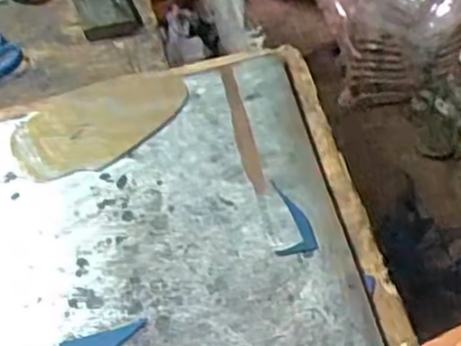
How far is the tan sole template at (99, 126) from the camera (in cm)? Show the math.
Endpoints: (12, 154), (187, 95)
Physical span ≈ 15.0 cm
Apparent span = √((187 - 12)² + (154 - 95)²) = 185 px
Focal length ≈ 710 px
Distance = focal length × physical span / apparent span = 710 × 15.0 / 185 = 57.6 cm
